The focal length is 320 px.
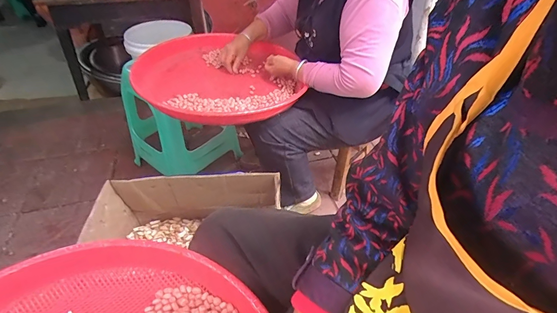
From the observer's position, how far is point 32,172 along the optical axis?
4.350 ft

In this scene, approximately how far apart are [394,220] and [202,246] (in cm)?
29.0

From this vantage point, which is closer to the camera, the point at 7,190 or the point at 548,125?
the point at 548,125

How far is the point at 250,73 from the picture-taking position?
1.08m

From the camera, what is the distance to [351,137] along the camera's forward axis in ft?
3.06

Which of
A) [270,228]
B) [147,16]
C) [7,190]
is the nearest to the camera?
[270,228]

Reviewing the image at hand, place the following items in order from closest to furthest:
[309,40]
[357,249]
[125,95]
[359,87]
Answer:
1. [357,249]
2. [359,87]
3. [309,40]
4. [125,95]

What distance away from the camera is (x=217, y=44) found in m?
1.18

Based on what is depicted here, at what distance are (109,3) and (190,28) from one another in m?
0.39

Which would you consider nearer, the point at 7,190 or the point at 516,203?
the point at 516,203

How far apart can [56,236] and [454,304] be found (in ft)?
4.20

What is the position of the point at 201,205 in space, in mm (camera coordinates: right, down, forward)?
(-219, 138, 908)

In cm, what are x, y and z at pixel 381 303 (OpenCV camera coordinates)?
(9.4, 13.5, 29.3)

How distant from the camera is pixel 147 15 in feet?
5.66

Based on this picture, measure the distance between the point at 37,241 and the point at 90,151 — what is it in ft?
1.51

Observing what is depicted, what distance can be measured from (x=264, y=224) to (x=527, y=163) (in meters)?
0.38

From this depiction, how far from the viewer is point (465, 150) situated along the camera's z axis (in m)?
0.20

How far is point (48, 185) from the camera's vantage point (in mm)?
1268

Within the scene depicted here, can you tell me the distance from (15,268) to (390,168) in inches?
20.61

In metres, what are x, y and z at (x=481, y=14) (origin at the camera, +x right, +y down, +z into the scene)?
(0.125, -0.088, 0.197)

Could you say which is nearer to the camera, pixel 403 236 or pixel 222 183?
pixel 403 236

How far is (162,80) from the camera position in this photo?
3.284 ft

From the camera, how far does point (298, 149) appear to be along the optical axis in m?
0.94
